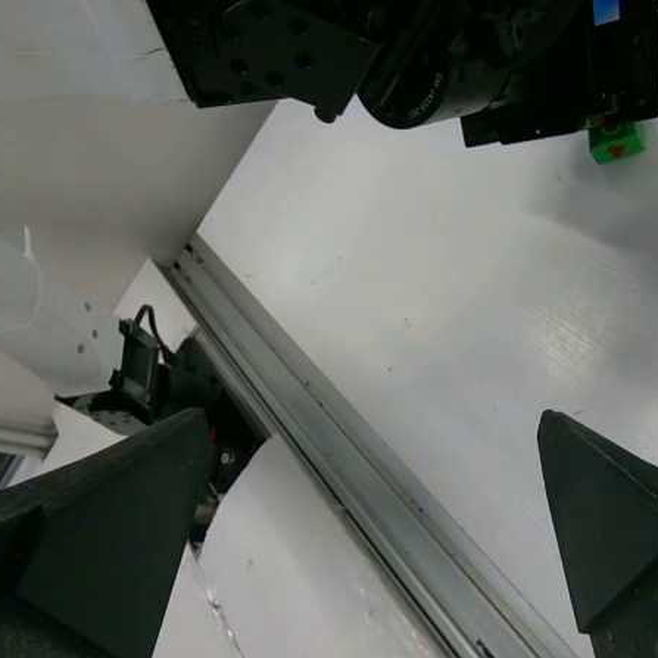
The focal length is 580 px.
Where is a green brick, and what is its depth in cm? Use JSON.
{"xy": [614, 143], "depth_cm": 38.0}
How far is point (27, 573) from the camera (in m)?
0.077
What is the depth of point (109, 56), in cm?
20.5
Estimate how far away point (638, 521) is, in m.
0.088
